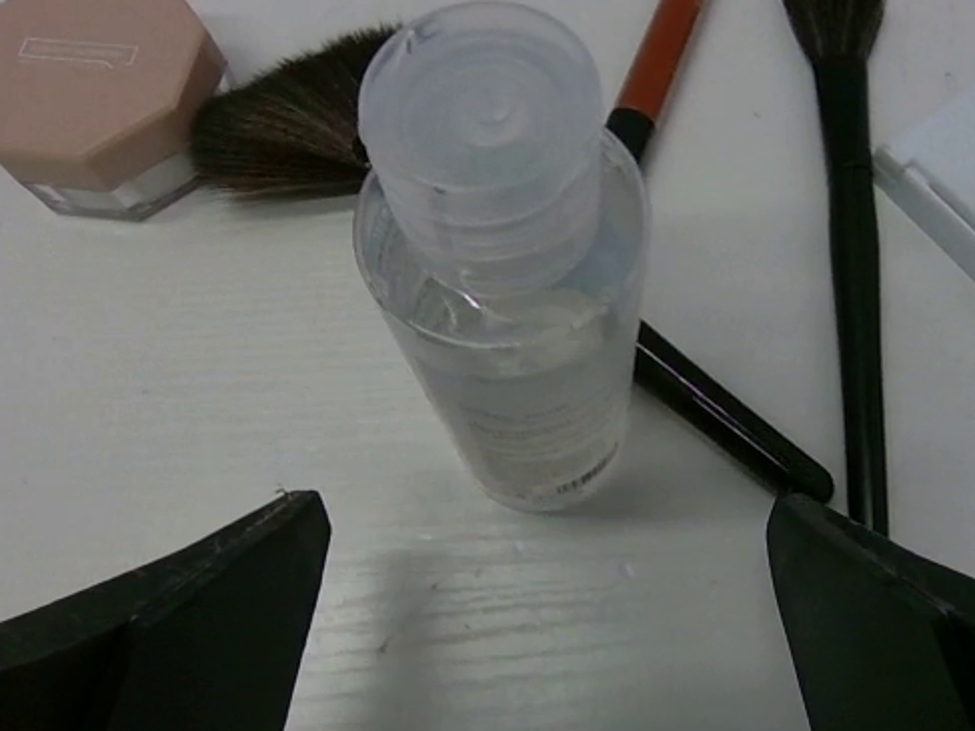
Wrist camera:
**Question:** Knock the fluffy brush located at (289, 115) into the pink compact: which way does the pink compact go on camera, left or right?
**Answer:** left

**Question:** Would a gripper nudging the thin brush located at (845, 225) straight to the image's vertical midline push it right or left?
**Answer:** left

**Question:** Does `assert z(the bottle located at (509, 305)) <= z(the fluffy brush located at (289, 115))` pass, with z the distance along the camera's optical axis?
**Answer:** yes

**Question:** If this photo were rotated 90 degrees counterclockwise, would the thin brush located at (845, 225) end up nearer the top or bottom?
**Answer:** top

**Question:** Is the pink compact inside a full-height crop that spans from the image's right edge to the gripper?
**Answer:** no

**Question:** If two balls were rolled at equal speed straight from the camera, one to the thin brush located at (845, 225) and one to the bottle located at (509, 305), which object would be hit later, the thin brush located at (845, 225) or the bottle located at (509, 305)?
**Answer:** the thin brush

